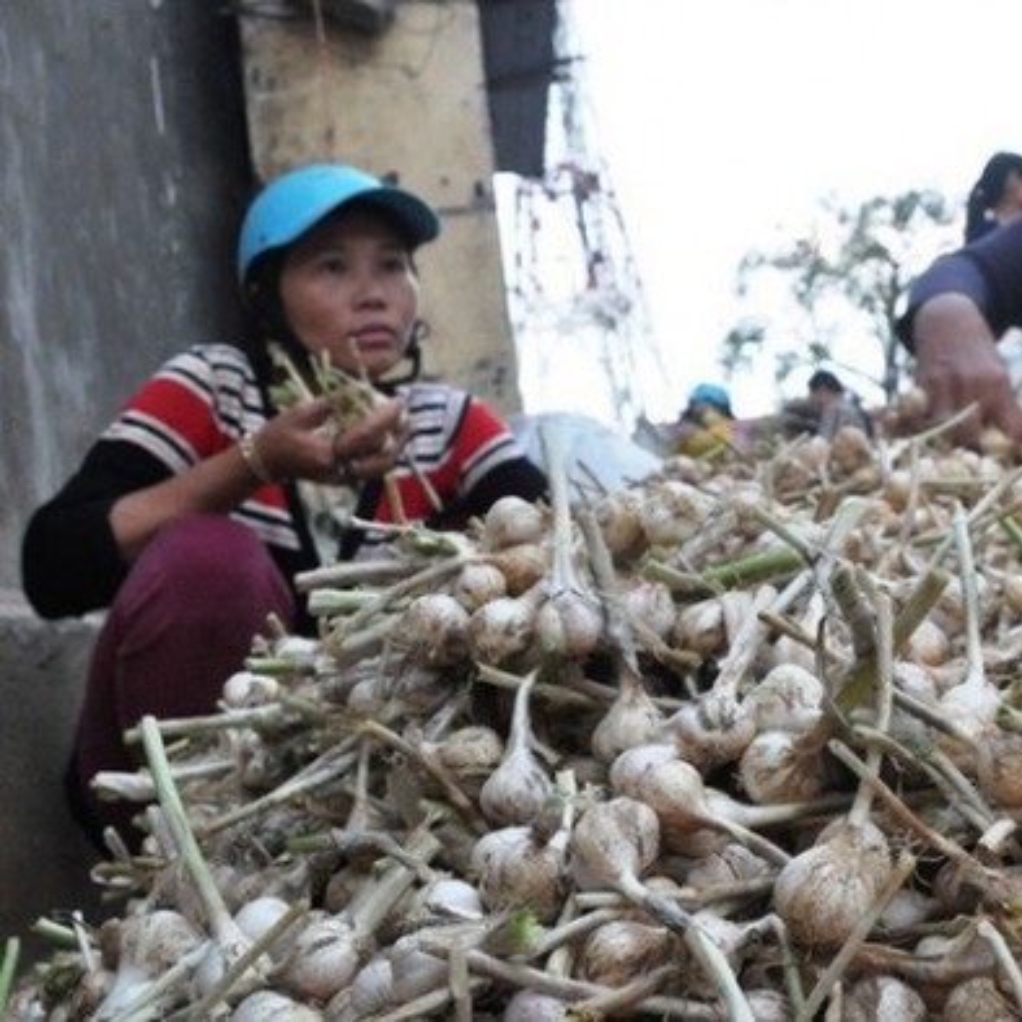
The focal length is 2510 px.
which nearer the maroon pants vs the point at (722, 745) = the point at (722, 745)
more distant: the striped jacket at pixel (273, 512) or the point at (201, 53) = the point at (201, 53)
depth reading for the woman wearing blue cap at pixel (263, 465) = 2.67 m
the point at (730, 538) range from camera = 2.10 m
